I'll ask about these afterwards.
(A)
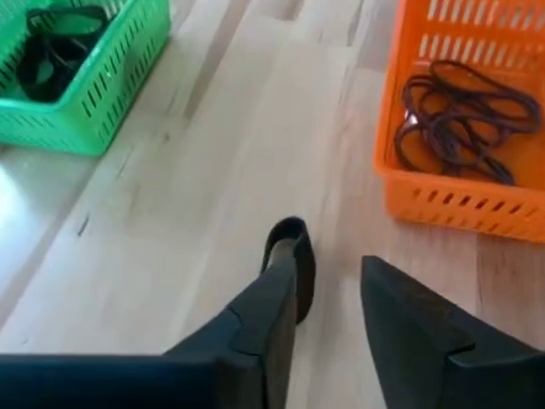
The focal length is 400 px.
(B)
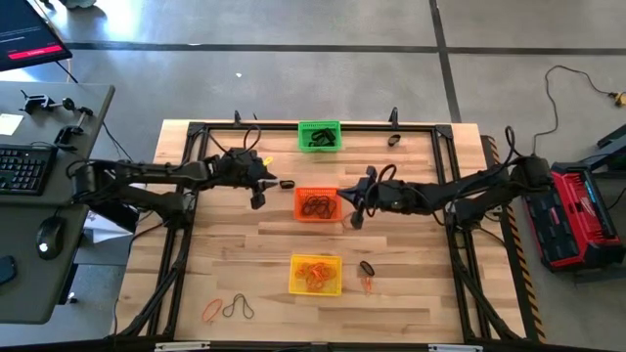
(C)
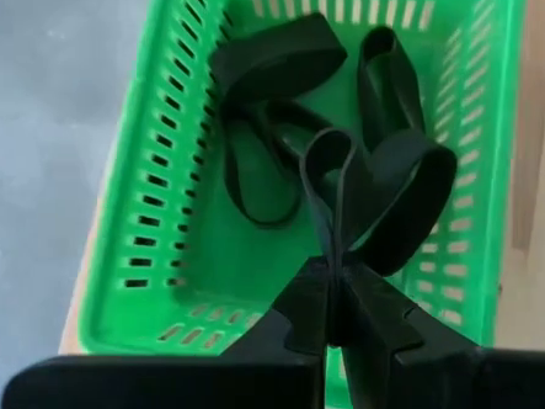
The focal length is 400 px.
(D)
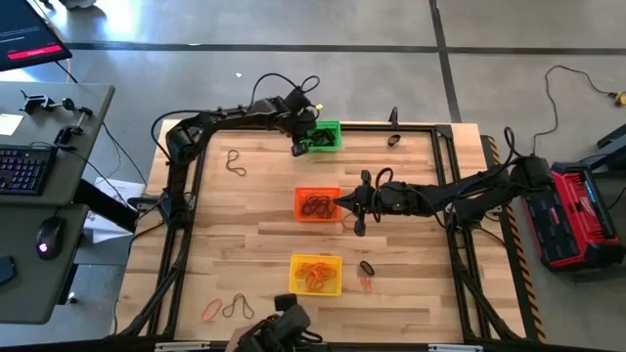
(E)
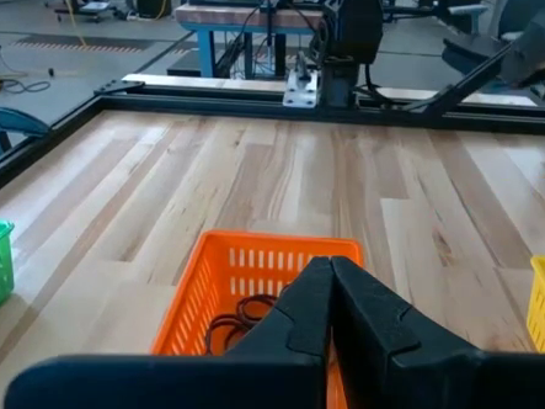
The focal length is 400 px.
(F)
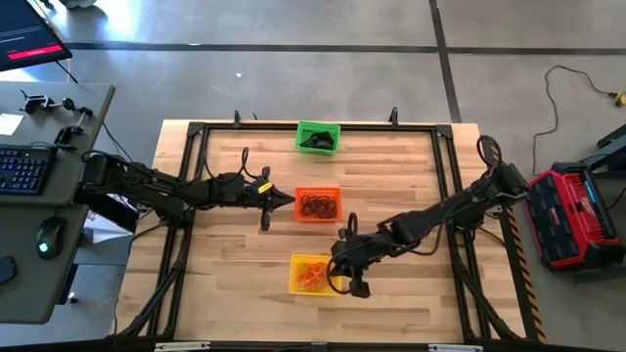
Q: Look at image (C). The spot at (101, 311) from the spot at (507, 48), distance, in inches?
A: Around 5.5 in.
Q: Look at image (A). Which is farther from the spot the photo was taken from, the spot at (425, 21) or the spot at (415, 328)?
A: The spot at (425, 21), by depth.
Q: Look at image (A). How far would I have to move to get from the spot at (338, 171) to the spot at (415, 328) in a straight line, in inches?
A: Looks like 6.6 in.
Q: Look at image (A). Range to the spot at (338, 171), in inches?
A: Maybe 9.0 in.
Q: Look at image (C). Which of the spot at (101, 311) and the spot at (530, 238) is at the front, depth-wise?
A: The nearer one is the spot at (101, 311).
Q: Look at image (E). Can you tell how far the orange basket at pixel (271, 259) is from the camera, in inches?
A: That's 11.3 in.
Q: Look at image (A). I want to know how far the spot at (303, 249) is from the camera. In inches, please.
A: The camera is 7.5 in from the spot at (303, 249).
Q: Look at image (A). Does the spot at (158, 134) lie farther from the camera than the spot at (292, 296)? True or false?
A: true
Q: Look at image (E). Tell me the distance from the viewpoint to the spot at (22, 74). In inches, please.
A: About 140.7 in from the camera.
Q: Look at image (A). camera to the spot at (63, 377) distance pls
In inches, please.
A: The spot at (63, 377) sits about 1.4 in away.
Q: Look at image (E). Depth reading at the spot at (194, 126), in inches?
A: The camera is 23.1 in from the spot at (194, 126).
